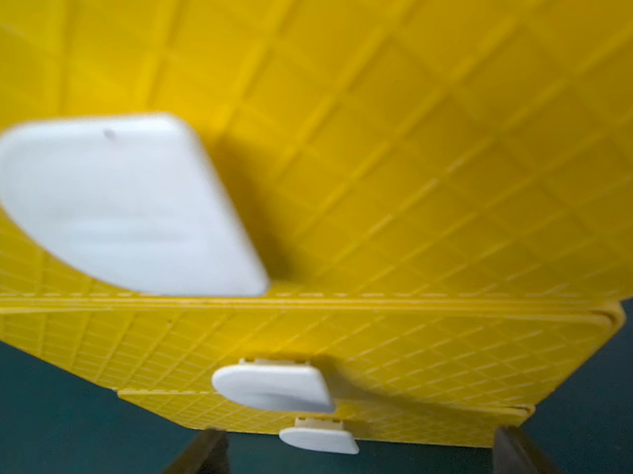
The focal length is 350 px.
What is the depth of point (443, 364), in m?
0.107
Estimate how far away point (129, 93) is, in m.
0.050
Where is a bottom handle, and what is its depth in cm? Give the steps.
Location: (320, 440)
Endpoints: (280, 430), (354, 439)
Apparent size = √((354 − 280)² + (439 − 430)²) = 75 px
Real size ≈ 3.6 cm
Distance = focal length × real size ÷ apparent size = 350 × 3.6 ÷ 75 = 16.8 cm
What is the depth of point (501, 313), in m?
0.081
